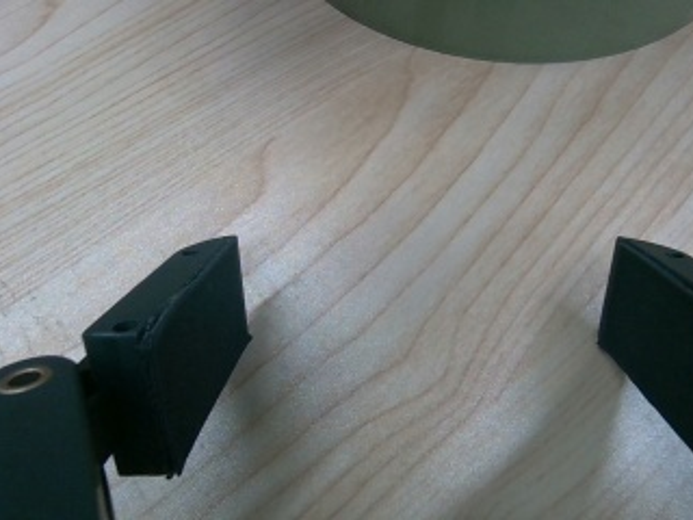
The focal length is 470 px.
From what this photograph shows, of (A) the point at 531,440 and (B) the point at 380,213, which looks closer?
(A) the point at 531,440

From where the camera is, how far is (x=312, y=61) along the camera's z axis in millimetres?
140

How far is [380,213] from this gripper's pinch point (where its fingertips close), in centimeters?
2.2

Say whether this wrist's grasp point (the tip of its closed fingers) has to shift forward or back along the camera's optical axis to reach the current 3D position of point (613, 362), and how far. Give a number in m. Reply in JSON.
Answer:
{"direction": "back", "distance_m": 0.018}

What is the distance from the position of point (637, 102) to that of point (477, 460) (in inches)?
4.19

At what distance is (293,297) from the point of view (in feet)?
0.35

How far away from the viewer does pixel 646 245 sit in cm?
7.8

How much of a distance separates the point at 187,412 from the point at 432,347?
50 millimetres

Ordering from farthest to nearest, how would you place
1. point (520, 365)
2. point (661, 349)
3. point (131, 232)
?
point (131, 232), point (520, 365), point (661, 349)

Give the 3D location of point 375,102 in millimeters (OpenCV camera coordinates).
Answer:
(8, -44, 131)

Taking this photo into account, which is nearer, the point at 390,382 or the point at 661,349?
the point at 661,349

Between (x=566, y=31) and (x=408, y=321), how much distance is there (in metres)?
0.09

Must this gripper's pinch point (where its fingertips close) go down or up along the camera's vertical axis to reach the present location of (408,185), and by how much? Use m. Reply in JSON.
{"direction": "up", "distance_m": 0.026}

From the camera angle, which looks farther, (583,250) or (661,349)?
(583,250)

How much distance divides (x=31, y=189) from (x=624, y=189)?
15.1cm

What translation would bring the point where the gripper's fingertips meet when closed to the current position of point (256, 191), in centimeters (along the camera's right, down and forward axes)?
(-4.1, -2.5, 0.8)

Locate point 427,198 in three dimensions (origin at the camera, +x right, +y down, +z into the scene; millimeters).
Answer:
(20, -15, 116)

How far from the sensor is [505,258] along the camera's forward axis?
0.11 meters

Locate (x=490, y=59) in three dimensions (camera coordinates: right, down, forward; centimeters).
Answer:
(4.2, -5.9, 13.5)

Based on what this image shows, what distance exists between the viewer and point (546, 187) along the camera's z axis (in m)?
0.12

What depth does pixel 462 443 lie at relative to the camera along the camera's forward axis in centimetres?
9.0

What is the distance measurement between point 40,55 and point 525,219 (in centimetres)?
15.0

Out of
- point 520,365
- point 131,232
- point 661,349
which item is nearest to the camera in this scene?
point 661,349

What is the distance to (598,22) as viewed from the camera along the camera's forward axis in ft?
0.40

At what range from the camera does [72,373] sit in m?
0.06

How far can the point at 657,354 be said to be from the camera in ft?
0.24

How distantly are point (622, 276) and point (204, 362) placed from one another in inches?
2.86
